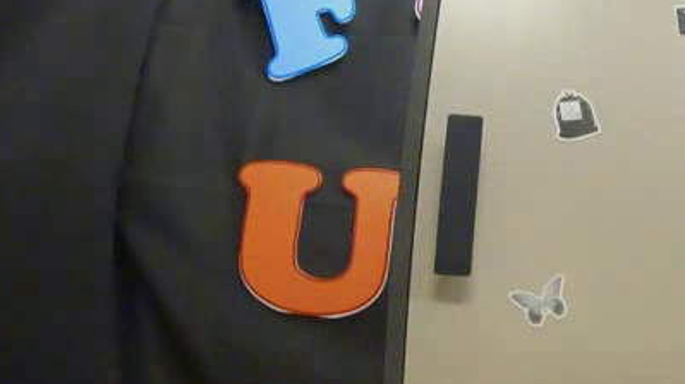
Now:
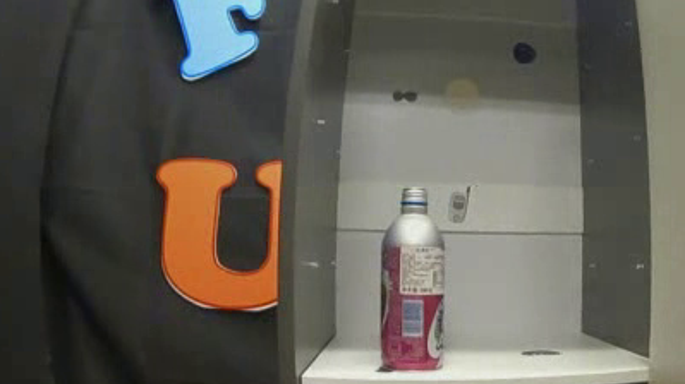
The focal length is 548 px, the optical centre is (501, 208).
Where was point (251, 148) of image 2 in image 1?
[338, 153]
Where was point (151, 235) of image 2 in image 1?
[230, 237]
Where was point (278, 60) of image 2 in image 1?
[371, 66]
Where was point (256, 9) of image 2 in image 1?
[346, 13]
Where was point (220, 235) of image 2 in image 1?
[302, 240]
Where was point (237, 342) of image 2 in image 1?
[315, 349]
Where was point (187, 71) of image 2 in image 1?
[274, 72]
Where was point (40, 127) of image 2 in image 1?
[118, 121]
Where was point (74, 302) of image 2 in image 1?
[144, 299]
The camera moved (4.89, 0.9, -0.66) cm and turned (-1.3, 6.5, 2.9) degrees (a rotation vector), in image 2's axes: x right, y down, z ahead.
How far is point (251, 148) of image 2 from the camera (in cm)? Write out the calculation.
Match in image 1: (338, 153)
Lens distortion: too large to triangulate
Depth ≈ 87.5 cm
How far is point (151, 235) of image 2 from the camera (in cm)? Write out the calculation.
Match in image 1: (230, 237)
Lens distortion: too large to triangulate
Depth ≈ 79.8 cm
